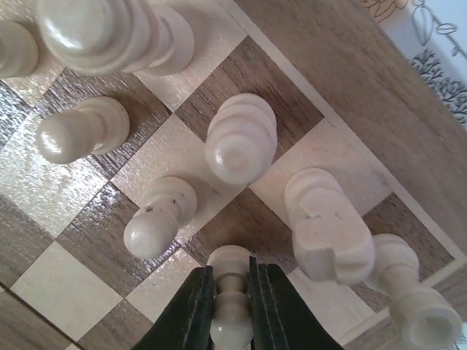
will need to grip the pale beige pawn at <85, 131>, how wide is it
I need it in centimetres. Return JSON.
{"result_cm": 1}
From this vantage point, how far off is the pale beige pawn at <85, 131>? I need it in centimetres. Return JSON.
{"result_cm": 8}
